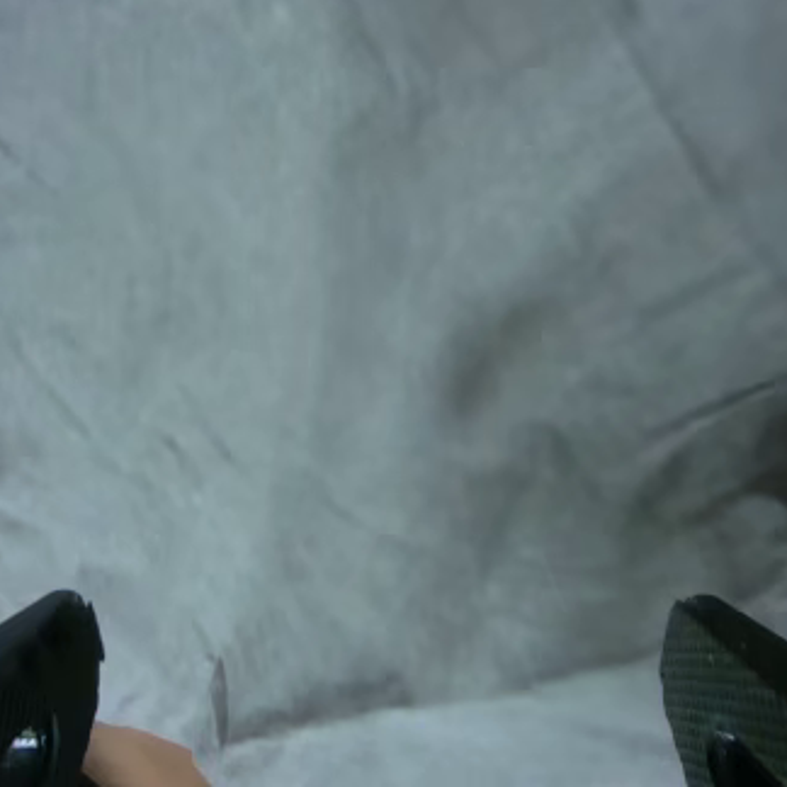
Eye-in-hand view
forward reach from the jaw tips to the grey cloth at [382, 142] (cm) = 8.5
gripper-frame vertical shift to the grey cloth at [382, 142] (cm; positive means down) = -4.3
